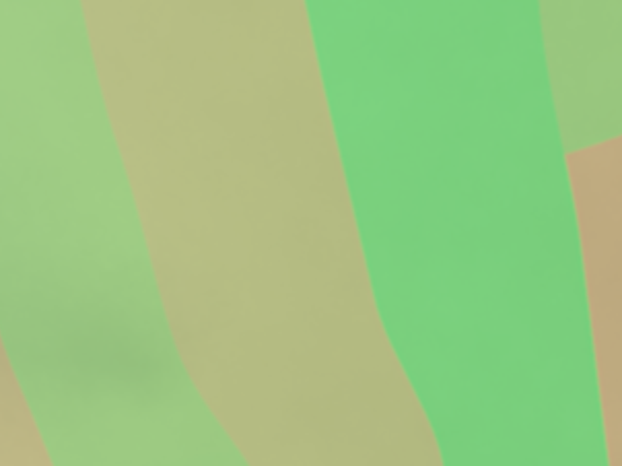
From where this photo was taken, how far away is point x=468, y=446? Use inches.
5.8
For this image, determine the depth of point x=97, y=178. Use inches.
5.3
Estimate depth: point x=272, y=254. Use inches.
5.4
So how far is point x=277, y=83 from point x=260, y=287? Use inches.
1.6
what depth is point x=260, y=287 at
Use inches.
5.5
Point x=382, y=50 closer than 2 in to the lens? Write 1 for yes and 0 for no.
0
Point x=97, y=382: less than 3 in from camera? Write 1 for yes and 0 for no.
0
